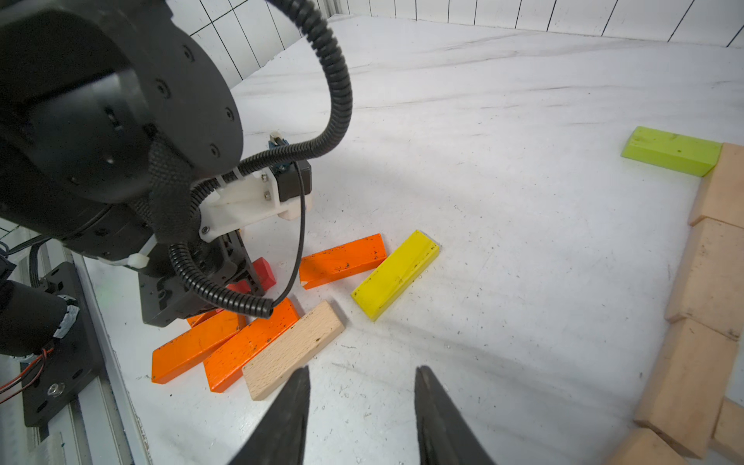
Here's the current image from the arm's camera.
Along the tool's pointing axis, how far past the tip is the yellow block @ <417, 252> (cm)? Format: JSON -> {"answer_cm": 15}
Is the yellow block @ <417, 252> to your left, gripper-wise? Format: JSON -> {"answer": false}
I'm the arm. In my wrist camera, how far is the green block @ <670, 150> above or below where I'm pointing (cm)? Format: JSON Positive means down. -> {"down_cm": -4}
